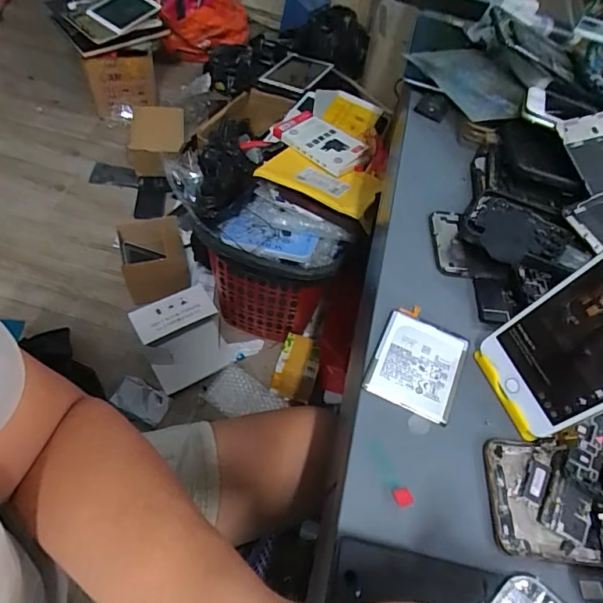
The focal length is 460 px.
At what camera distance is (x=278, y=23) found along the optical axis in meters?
1.88

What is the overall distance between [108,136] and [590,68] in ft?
4.75

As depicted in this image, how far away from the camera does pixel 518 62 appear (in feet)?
1.53

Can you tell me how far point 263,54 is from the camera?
1519 mm

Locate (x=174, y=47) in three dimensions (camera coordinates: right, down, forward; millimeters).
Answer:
(-473, -941, 1708)

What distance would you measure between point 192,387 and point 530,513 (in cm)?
85.2

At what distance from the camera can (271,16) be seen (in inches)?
75.06

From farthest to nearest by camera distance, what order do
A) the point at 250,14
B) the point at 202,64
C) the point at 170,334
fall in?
1. the point at 250,14
2. the point at 202,64
3. the point at 170,334

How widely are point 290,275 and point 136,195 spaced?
75.6cm

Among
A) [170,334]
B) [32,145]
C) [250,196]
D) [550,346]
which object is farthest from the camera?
[32,145]

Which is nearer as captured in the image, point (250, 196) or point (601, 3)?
point (601, 3)

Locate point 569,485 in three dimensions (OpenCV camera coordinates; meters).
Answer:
(0.169, 0.116, 0.289)

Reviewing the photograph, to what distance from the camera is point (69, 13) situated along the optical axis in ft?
4.66

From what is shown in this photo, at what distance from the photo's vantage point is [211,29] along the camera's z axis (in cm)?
160.2

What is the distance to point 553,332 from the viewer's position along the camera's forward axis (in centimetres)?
29.3

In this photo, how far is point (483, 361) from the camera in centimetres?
33.5

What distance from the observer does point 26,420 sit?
0.999ft

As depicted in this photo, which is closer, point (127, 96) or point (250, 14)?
point (127, 96)

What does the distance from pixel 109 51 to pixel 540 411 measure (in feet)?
5.17

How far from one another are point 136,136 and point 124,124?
56mm

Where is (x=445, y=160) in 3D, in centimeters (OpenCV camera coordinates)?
(14.1, -13.9, 45.6)

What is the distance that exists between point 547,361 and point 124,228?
3.420ft

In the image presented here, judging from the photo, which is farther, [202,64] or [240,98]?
[202,64]
